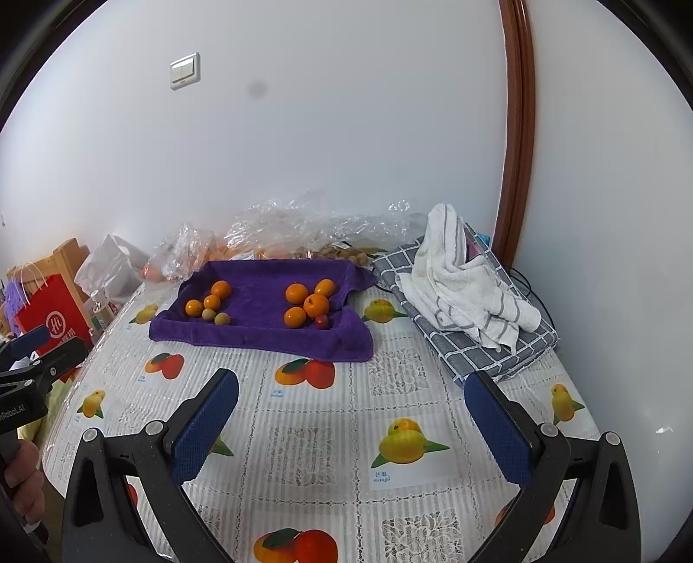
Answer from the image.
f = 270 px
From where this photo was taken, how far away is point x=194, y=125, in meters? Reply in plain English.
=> From the viewpoint of this photo, point x=194, y=125 is 0.47 meters away.
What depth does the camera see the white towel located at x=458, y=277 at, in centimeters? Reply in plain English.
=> Looking through the camera, the white towel located at x=458, y=277 is about 37 centimeters away.
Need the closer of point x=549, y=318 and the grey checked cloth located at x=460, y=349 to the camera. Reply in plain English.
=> Out of point x=549, y=318 and the grey checked cloth located at x=460, y=349, closest to the camera is the grey checked cloth located at x=460, y=349.
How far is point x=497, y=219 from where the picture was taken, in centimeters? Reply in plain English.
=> From where the picture was taken, point x=497, y=219 is about 62 centimeters away.
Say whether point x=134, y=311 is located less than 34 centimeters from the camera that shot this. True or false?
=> False.
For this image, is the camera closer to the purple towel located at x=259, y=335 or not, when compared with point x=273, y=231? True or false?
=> True.
